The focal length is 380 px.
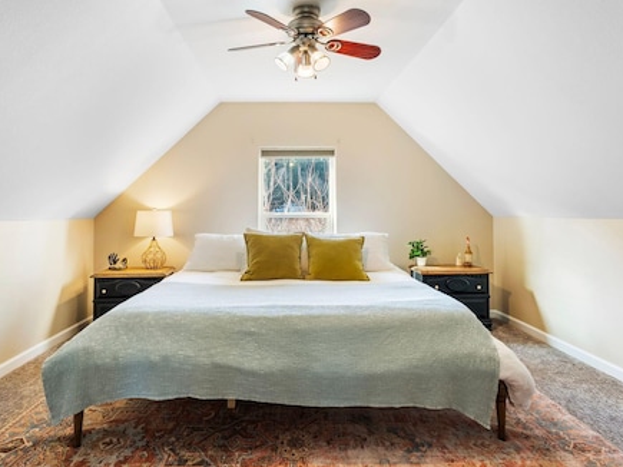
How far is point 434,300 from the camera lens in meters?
2.24

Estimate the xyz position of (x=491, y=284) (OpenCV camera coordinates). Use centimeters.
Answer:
(201, 57, 437)

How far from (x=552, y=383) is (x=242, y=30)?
3138 millimetres

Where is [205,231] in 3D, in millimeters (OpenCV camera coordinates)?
(-1149, -22, 4101)

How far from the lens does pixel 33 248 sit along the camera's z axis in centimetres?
305

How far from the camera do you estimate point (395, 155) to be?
4276 mm

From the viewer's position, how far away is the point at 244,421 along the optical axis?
81.6 inches

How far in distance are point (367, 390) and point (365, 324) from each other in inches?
12.2

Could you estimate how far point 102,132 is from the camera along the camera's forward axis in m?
2.79

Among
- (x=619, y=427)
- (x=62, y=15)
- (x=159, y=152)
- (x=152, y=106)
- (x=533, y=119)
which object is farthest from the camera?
(x=159, y=152)

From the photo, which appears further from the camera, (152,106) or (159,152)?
(159,152)

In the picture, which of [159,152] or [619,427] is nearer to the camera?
[619,427]

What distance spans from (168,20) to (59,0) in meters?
0.76

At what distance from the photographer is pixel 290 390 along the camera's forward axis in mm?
1845

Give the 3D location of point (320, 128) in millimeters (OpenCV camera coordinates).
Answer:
(85, -1145, 4205)

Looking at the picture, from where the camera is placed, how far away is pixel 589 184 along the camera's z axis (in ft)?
8.77

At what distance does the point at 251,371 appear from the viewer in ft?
6.05

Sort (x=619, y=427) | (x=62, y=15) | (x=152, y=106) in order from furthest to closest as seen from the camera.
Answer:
(x=152, y=106) → (x=619, y=427) → (x=62, y=15)

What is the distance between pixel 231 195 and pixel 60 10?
2491 mm

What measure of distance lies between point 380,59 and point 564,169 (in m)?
1.57

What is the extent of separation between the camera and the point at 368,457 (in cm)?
178

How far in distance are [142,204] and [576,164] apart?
385 centimetres
